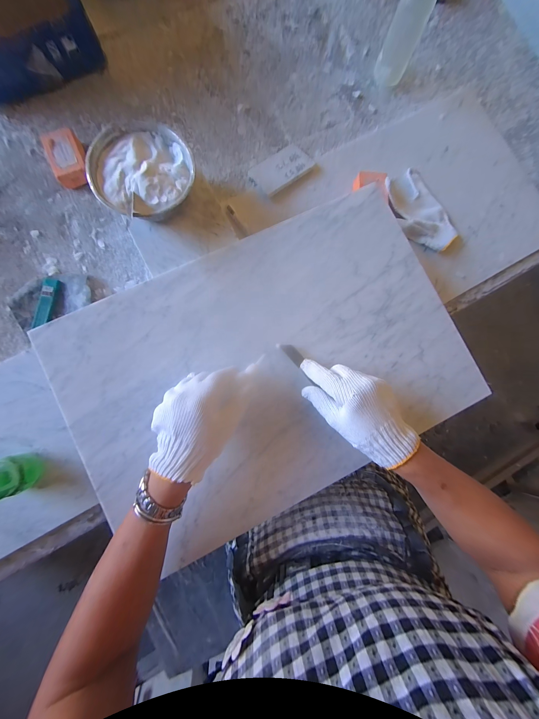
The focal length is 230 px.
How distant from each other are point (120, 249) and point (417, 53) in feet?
2.66

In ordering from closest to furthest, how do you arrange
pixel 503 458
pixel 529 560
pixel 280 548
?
1. pixel 529 560
2. pixel 280 548
3. pixel 503 458

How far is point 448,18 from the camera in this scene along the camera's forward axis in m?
0.55

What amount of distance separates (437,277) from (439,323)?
16.9 centimetres

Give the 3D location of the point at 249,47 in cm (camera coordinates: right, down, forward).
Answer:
(-4.5, -68.8, 50.4)

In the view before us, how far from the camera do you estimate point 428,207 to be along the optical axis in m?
0.48

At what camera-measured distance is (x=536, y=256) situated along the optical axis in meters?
0.52

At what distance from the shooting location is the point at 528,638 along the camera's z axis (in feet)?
0.65

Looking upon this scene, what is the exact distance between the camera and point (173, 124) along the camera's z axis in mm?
477

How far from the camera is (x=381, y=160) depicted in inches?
19.30

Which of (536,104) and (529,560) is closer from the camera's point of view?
(529,560)

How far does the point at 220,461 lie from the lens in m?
0.34

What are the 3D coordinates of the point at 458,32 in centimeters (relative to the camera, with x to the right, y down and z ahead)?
(45.6, -78.8, 55.2)

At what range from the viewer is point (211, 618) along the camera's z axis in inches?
20.64

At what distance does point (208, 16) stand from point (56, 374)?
0.81m

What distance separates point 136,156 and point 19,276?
329 millimetres

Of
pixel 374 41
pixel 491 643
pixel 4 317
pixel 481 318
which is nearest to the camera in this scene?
pixel 491 643

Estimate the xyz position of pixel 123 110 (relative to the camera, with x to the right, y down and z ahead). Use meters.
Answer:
(-0.302, -0.515, 0.473)

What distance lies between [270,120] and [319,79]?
0.16 meters

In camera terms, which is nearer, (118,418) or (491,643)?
(491,643)

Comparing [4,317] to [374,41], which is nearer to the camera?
[4,317]

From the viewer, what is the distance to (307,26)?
0.52m

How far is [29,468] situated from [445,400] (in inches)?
27.25
